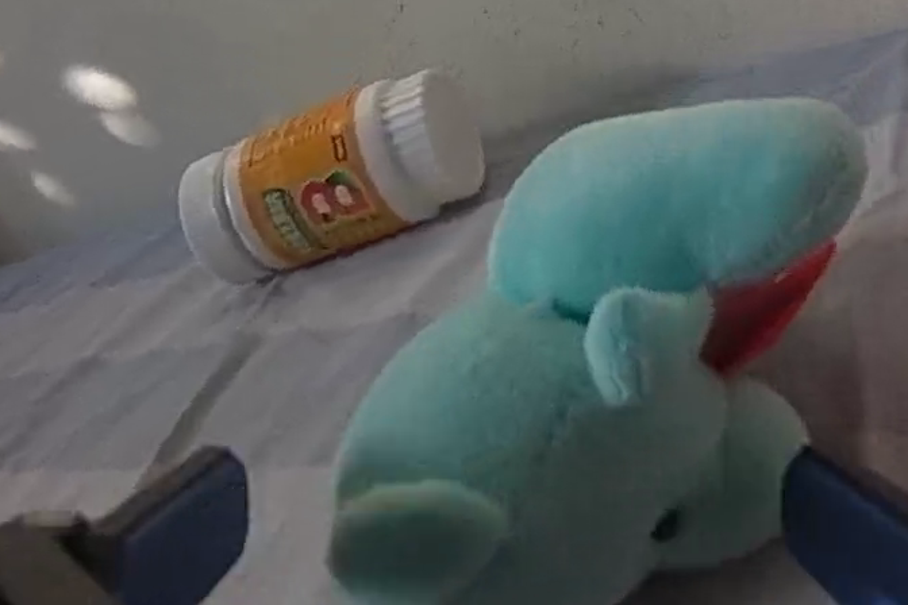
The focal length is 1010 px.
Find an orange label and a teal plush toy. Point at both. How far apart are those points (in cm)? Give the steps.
Orange label: at (312, 199), depth ≈ 34.3 cm
Teal plush toy: at (568, 436), depth ≈ 13.4 cm
Gap in the image plane ≈ 8.8 cm
Depth gap = 34.3 - 13.4 = 20.9 cm
Total distance = √(gap in the image plane² + depth gap²) = √(8.8² + 20.9²) = 22.7 cm
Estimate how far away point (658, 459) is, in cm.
13.7
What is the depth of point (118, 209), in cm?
52.1
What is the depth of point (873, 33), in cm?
33.7
